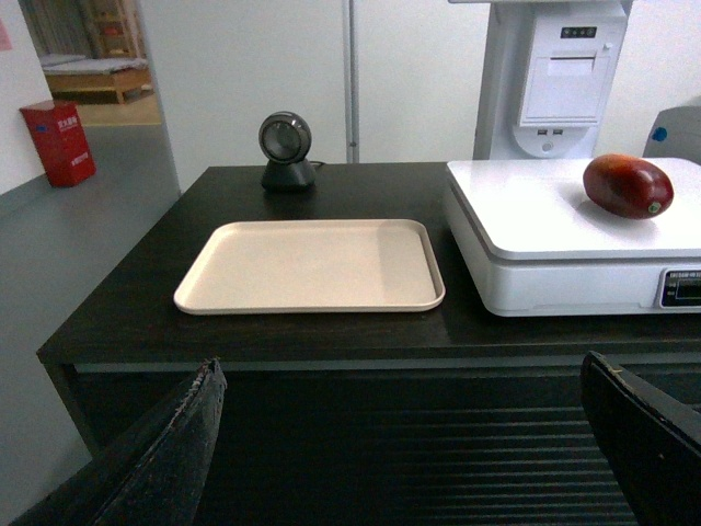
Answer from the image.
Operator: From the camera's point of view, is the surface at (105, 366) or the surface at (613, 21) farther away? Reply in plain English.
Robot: Comparing how far the surface at (613, 21) and the surface at (105, 366) are from the camera, the farther is the surface at (613, 21).
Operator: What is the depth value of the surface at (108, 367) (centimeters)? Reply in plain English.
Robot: By my estimate, the surface at (108, 367) is 44.3 centimeters from the camera.
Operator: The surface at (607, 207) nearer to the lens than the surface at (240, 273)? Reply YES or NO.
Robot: YES.
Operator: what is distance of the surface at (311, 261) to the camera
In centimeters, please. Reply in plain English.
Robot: The estimated depth of the surface at (311, 261) from the camera is 56.9 centimeters.
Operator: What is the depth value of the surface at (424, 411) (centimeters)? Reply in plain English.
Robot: From the lens, the surface at (424, 411) is about 45.6 centimeters away.
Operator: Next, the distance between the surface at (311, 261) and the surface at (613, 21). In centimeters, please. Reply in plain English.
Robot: Measured in 3D, the distance from the surface at (311, 261) to the surface at (613, 21) is 51.4 centimeters.
